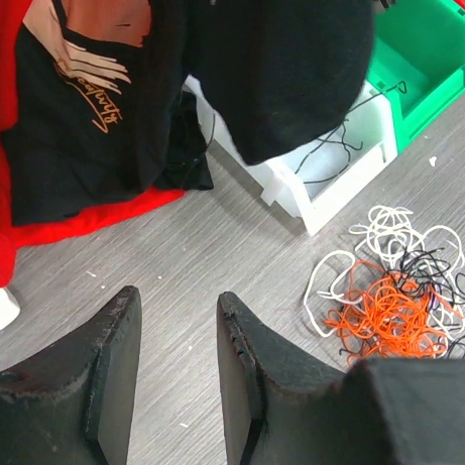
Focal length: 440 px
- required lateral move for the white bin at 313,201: right
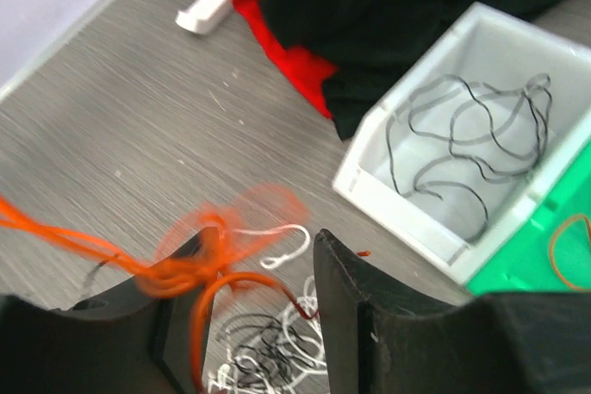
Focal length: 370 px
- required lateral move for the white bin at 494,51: right
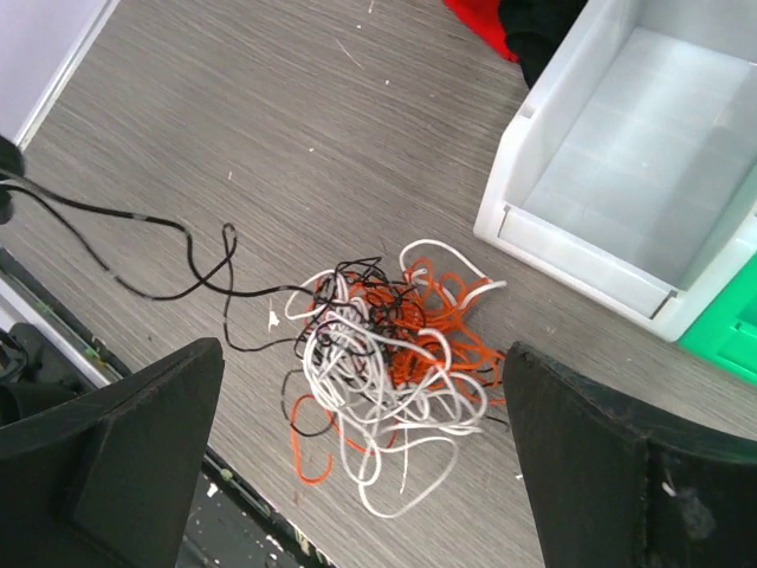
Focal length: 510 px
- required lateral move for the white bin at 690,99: right
